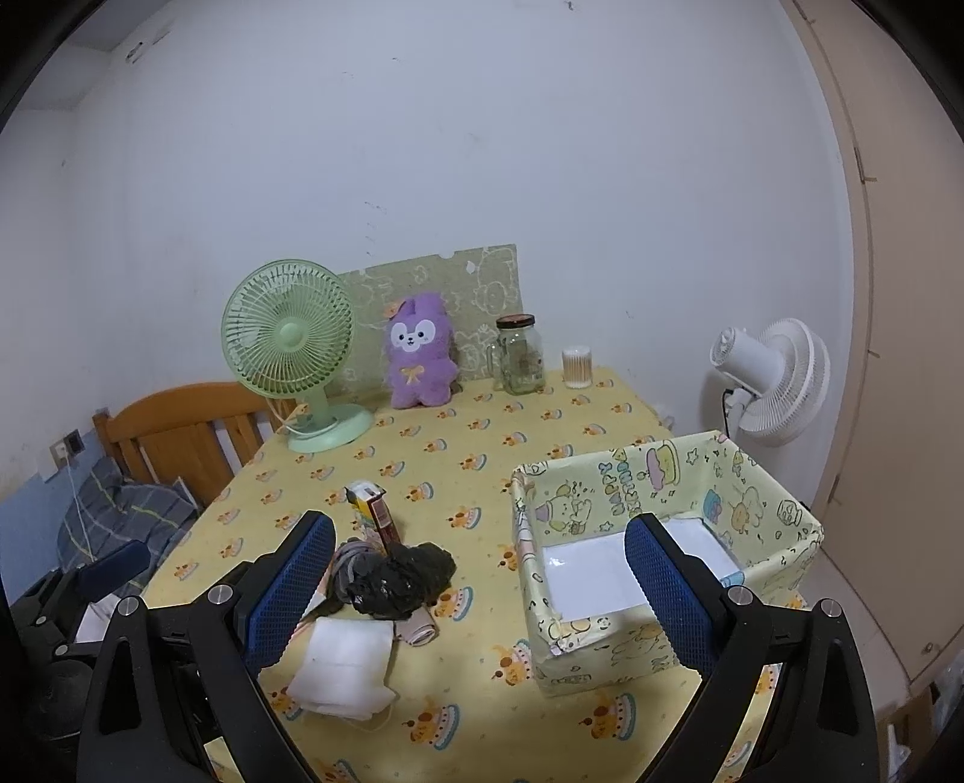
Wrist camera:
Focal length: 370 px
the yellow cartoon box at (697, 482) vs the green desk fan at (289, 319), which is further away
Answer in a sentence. It's the green desk fan.
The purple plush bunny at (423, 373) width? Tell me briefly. Close to 4.7 in.
